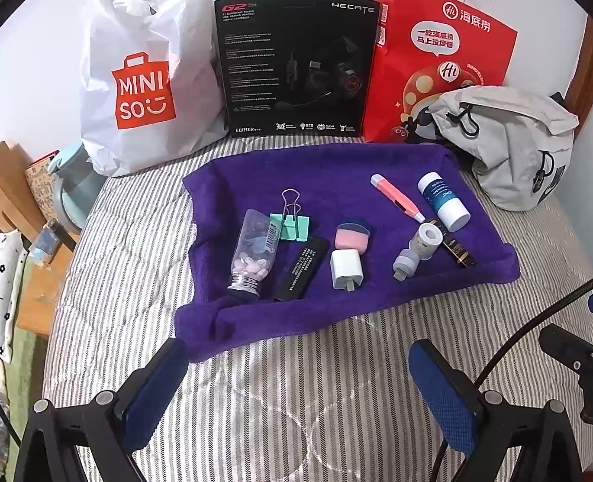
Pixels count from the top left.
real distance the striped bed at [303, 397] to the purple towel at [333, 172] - 0.270 meters
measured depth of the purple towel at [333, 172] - 0.343 meters
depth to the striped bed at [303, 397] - 0.196 meters
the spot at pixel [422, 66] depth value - 0.281 meters
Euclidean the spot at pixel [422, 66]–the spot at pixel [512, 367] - 0.395 meters
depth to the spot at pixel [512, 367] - 0.194 meters
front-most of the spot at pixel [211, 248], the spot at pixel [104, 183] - the spot at pixel [211, 248]
